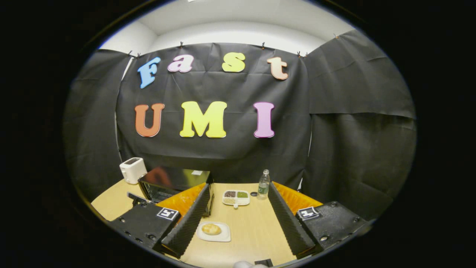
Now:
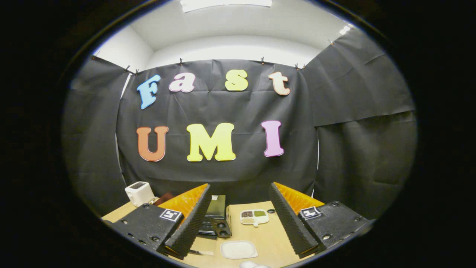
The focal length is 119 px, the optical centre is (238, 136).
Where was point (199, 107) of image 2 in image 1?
[195, 85]
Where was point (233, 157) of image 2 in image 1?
[224, 134]
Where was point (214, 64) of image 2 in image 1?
[213, 47]
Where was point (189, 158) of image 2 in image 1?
[181, 134]
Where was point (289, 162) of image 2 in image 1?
[279, 145]
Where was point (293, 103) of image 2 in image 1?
[290, 88]
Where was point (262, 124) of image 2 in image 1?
[255, 105]
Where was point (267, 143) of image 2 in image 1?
[258, 124]
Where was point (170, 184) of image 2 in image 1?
[162, 159]
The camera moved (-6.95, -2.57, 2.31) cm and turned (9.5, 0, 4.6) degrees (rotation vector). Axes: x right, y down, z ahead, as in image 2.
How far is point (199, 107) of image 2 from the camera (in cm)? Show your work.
In image 1: (195, 85)
Lens distortion: too large to triangulate
Estimated depth ≈ 81.3 cm
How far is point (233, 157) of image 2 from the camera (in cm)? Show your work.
In image 1: (224, 134)
Lens distortion: small
With the camera's turn undone = (224, 134) rotated by (-9.5, 0, -4.6) degrees = (225, 155)
Shift in x = 225 - 233 = -8 px, too small to triangulate
Estimated depth ≈ 82.8 cm
